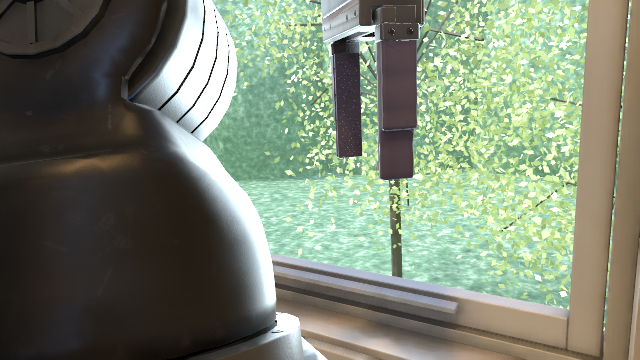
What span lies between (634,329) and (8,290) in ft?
1.75

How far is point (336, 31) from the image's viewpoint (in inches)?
14.88

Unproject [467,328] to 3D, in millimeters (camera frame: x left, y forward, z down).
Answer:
(-200, 631, 201)

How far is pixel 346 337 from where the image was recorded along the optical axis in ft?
2.16

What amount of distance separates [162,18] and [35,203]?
8.3 centimetres

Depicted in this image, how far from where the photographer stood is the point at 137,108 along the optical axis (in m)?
0.18

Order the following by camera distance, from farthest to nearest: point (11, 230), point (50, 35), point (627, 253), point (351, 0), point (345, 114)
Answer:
point (627, 253), point (345, 114), point (351, 0), point (50, 35), point (11, 230)

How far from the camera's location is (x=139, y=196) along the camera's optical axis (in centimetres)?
15.9

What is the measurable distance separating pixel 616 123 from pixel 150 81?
0.49 meters

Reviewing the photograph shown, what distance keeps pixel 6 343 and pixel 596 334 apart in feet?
1.95

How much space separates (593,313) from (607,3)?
0.34 metres

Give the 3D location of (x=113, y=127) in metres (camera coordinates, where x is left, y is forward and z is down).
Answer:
(0.077, 0.173, -0.020)

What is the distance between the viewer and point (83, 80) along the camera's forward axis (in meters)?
0.17

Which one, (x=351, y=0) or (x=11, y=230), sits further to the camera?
(x=351, y=0)

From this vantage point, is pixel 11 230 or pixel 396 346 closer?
pixel 11 230

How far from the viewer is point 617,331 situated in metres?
0.52

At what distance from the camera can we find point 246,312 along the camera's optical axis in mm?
181

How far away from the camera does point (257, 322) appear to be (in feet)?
0.61

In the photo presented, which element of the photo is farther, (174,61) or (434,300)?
(434,300)

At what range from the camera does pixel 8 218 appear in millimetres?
151

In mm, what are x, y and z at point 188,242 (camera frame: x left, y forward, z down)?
(47, 166, 22)

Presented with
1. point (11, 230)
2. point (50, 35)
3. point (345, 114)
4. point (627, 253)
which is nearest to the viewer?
point (11, 230)

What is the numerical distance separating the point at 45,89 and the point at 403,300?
22.12 inches
